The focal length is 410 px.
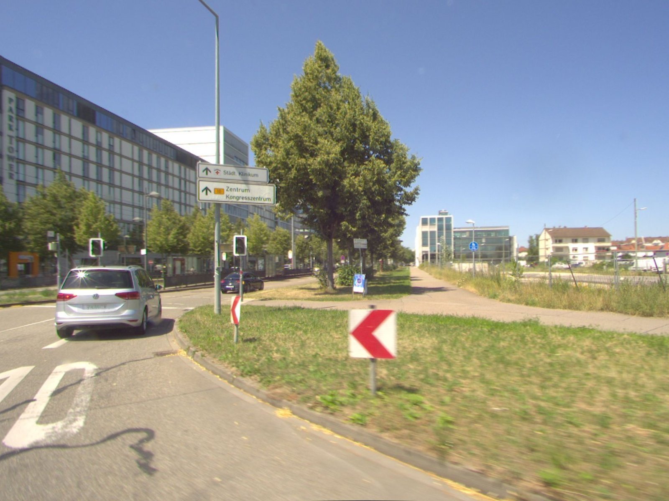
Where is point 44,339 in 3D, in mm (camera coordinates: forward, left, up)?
(9502, 6384, -1901)

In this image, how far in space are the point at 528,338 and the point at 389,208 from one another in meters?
14.5

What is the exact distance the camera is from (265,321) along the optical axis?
11527 millimetres

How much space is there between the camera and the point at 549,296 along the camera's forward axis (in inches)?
564

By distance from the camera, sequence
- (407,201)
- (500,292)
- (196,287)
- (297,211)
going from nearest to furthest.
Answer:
(500,292) < (407,201) < (297,211) < (196,287)

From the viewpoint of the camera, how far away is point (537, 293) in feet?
51.3

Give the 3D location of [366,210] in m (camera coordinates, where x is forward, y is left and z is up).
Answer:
(22.90, -1.80, 2.14)

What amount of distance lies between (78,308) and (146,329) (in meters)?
2.77

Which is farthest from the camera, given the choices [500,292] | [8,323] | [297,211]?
[297,211]

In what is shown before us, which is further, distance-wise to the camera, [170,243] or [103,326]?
[170,243]

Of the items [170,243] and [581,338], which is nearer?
[581,338]

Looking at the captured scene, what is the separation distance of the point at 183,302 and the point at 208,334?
503 inches

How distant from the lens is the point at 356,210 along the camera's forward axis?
2244cm

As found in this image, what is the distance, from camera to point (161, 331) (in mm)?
10686

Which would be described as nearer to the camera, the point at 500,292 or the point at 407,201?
the point at 500,292

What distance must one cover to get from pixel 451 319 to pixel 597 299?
5571mm

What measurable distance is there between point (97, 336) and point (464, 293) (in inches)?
737

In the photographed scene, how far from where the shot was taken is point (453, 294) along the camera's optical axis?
22.8 metres

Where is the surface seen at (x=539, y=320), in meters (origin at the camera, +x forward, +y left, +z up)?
(11.66, -6.04, -1.97)

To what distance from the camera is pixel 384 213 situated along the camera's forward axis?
22.6 m

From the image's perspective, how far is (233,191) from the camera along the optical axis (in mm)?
14137

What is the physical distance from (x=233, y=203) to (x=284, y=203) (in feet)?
44.8

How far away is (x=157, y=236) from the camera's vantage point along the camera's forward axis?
50143mm
